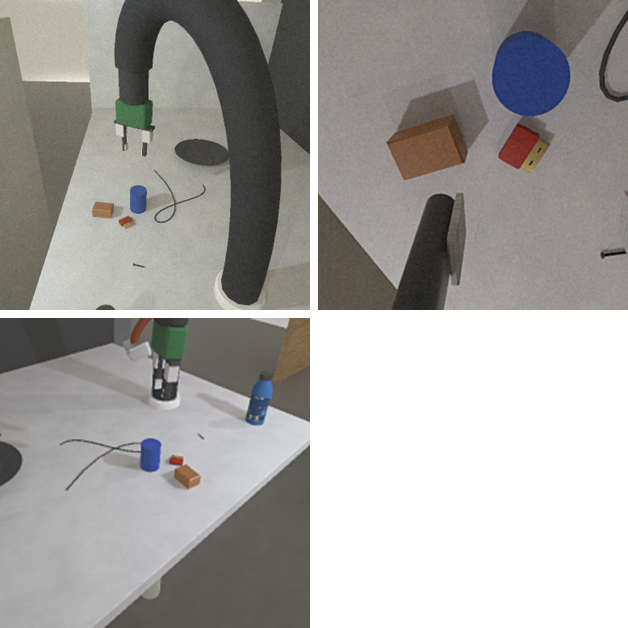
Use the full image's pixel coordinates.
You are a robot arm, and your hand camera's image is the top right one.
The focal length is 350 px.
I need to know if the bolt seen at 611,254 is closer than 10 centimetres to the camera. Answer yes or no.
no

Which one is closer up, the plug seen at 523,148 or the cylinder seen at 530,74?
the cylinder

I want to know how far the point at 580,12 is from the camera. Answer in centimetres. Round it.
22 centimetres

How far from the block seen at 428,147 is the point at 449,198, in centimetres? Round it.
16 centimetres

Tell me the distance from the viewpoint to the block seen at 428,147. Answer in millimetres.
241 millimetres

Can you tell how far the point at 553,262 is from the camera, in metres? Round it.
0.30 metres

